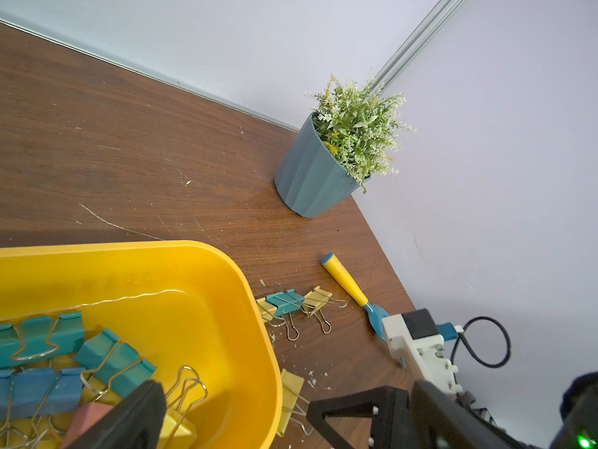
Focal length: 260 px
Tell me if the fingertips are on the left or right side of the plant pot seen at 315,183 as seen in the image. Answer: left
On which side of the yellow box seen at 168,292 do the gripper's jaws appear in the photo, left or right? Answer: right
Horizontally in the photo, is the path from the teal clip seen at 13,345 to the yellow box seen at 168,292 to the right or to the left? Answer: right
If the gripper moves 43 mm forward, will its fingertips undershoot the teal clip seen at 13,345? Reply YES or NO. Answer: YES
